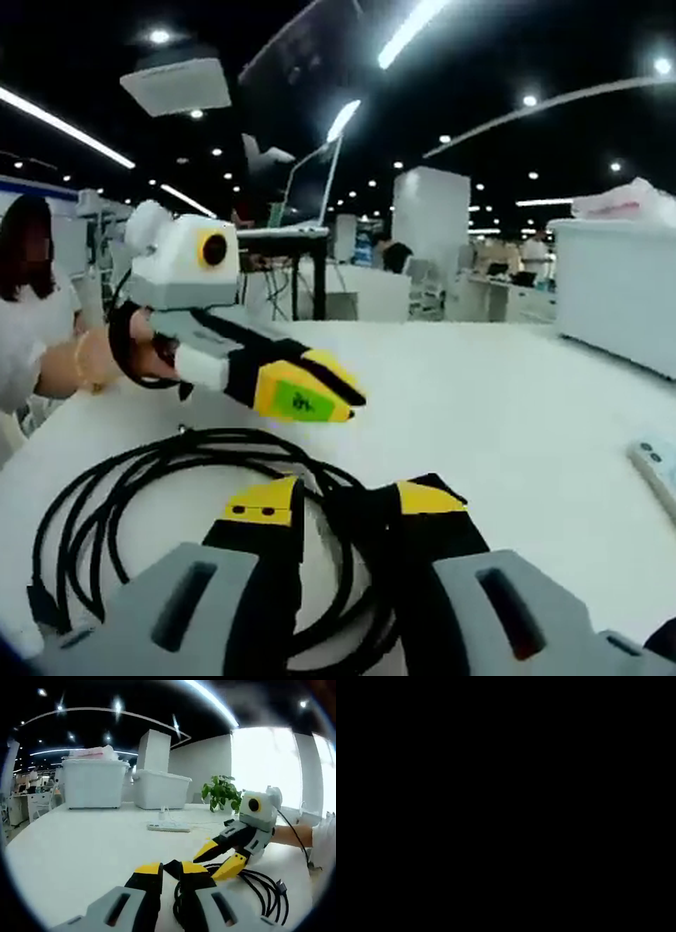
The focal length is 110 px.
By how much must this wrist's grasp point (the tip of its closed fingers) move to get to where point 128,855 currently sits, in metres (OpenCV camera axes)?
(-0.084, 0.044, 0.074)

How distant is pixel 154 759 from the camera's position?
2827 mm

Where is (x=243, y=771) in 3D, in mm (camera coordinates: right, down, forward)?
(1688, -875, 2109)

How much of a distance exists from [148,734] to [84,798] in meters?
2.944

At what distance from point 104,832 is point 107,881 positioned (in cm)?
19.7

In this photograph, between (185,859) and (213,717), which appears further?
(213,717)

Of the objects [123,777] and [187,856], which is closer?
[187,856]

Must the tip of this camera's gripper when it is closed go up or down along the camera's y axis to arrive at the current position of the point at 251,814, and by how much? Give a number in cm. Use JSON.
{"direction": "up", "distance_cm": 3.9}

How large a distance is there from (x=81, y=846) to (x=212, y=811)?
0.882 m

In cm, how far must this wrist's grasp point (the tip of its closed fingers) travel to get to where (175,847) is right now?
14.1

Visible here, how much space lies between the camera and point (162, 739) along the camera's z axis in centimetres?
287.6

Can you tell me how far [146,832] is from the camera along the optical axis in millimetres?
332

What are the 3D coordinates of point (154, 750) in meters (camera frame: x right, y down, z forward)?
(-0.492, -1.628, 2.778)

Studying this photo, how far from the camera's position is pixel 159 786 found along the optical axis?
698 millimetres

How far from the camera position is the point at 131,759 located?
4.953m

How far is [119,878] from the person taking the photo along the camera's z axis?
0.130m

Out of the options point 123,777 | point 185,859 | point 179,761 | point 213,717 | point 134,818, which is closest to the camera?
point 185,859

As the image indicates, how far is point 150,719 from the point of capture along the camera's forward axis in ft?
7.036

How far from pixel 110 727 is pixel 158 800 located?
12.236 feet

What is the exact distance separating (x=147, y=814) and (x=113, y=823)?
0.220 meters

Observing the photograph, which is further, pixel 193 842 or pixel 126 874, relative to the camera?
pixel 193 842

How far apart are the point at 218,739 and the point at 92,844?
11.220 ft

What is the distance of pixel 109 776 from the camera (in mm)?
534

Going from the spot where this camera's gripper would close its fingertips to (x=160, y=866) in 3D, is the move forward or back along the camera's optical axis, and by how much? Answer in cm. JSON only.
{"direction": "back", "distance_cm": 2.4}

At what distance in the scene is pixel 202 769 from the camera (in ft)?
10.038

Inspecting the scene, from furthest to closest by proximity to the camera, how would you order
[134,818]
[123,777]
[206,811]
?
1. [206,811]
2. [123,777]
3. [134,818]

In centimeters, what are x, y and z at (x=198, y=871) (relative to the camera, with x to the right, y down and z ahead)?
(2.3, 5.3, 8.0)
